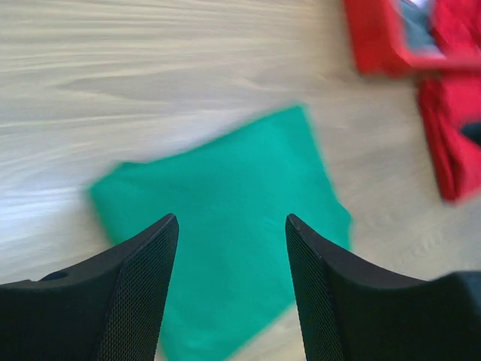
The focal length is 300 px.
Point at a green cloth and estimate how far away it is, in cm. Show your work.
Location: (231, 189)
Endpoints: (195, 149), (270, 322)
Size in the image = √((270 - 195)² + (322 - 149)²) = 189 px
Actual size ≈ 19.0 cm
Distance = focal length · actual size / size in the image = 300 · 19.0 / 189 = 30.2 cm
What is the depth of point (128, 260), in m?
0.088
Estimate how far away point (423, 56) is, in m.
0.360
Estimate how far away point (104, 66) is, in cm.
26.5
